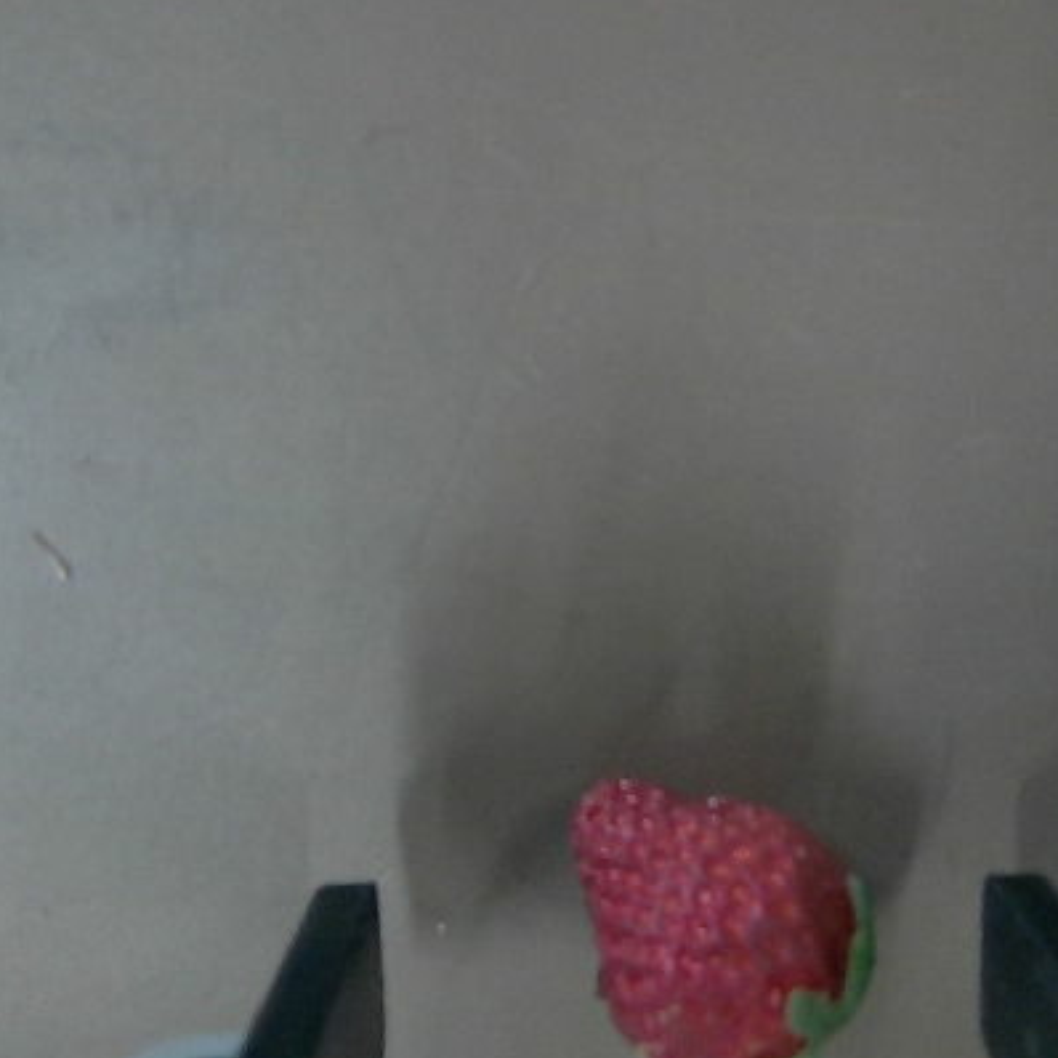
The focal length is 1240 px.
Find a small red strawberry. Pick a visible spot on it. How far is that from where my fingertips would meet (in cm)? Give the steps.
Where the fingertips would meet: at (677, 929), depth ≈ 16.0 cm
Small red strawberry: at (729, 921), depth ≈ 13.2 cm
Ahead = object depth - fingertip depth = 13.2 - 16.0 = -2.8 cm
Right of the fingertips ≈ 0.3 cm
Down from the fingertips ≈ -1.1 cm
Total distance = √(ahead² + right² + down²) = √((-2.8)² + 0.3² + (-1.1)²) = 3.0 cm
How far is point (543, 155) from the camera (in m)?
0.135
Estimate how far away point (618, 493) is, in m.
0.145
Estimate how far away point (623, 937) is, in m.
0.137
